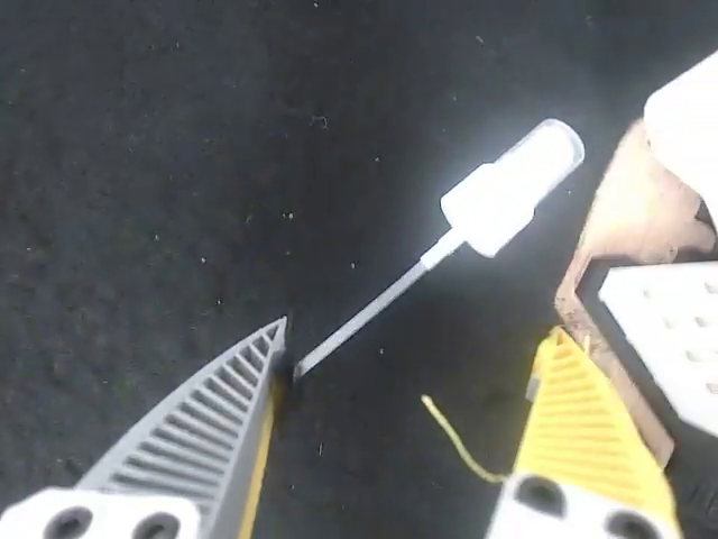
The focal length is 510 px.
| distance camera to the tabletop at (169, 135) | 18 centimeters |
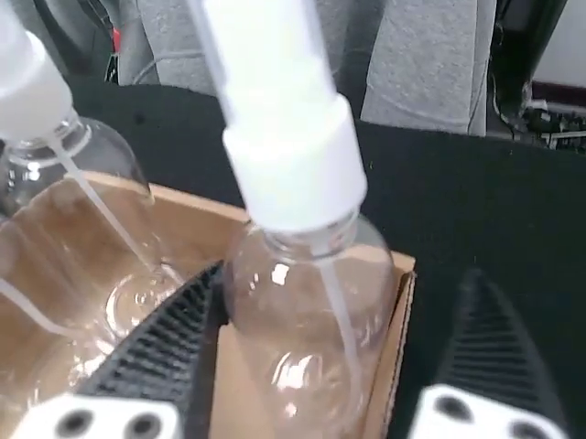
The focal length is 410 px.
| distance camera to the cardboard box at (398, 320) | 14 centimeters |
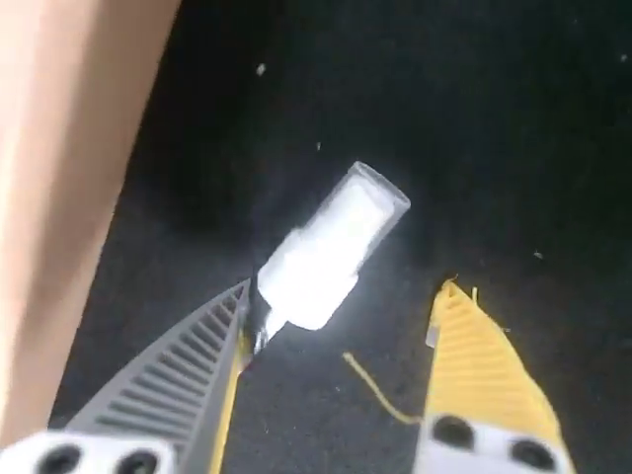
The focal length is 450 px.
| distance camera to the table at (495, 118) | 12 centimeters |
